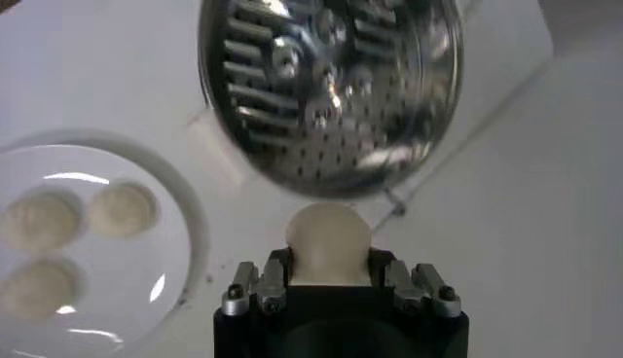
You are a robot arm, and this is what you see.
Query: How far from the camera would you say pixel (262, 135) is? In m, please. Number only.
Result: 0.393
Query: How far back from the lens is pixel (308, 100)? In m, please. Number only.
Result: 0.408
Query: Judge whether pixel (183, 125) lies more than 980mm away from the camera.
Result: No.
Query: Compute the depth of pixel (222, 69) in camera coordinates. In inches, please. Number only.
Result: 13.8
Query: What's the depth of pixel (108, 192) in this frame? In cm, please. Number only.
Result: 47.6
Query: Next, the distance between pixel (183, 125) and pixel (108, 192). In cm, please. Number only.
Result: 14.7
